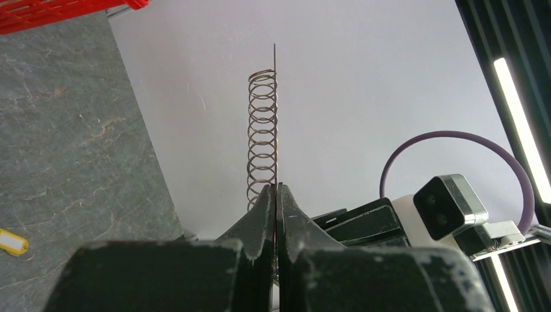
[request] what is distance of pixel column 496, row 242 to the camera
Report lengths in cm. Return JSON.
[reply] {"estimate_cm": 21.1}
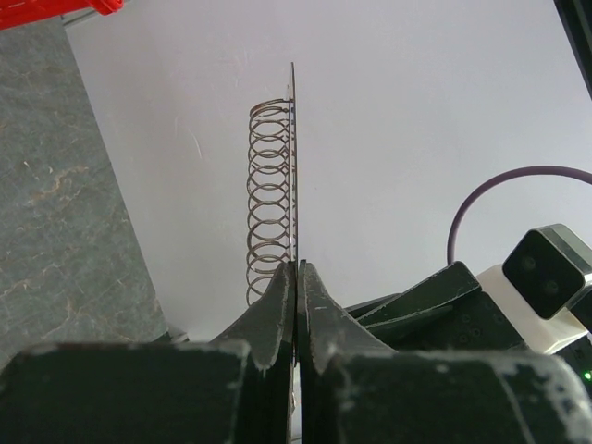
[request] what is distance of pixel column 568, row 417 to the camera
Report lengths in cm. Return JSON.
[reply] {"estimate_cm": 2.9}
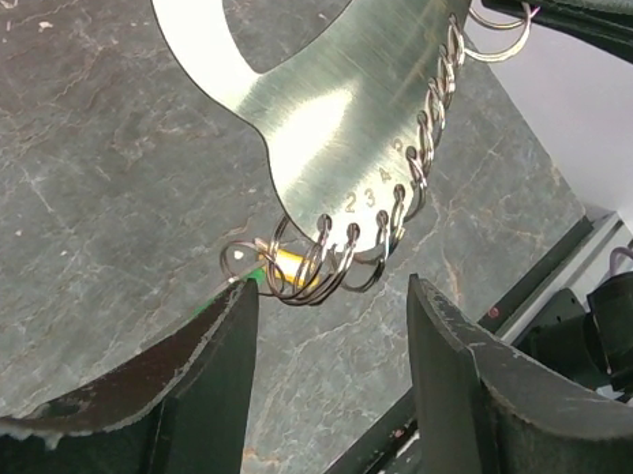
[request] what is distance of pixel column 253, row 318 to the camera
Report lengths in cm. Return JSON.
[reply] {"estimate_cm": 14.2}
